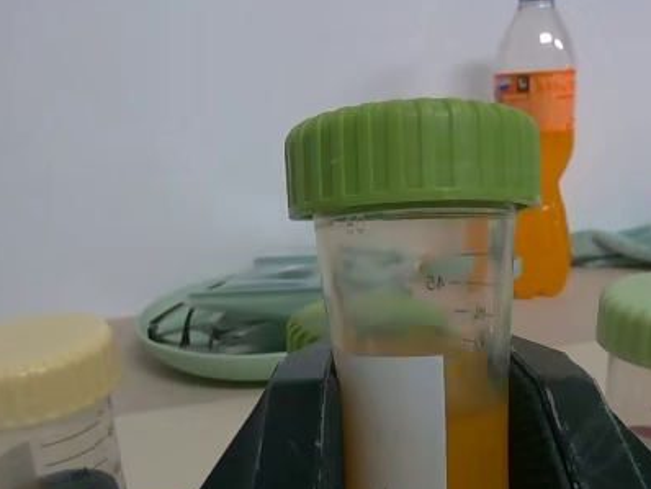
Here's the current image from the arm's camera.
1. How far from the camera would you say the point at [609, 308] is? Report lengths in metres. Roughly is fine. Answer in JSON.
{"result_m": 0.14}
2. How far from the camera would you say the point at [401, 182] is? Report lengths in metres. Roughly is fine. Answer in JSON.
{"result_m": 0.07}
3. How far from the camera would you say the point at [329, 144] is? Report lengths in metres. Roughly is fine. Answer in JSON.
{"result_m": 0.08}
